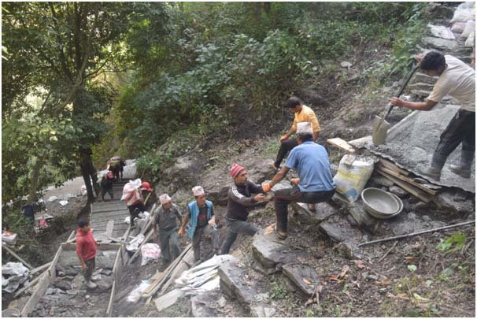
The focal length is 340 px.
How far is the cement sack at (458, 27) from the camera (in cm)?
784.4
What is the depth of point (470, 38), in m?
6.77
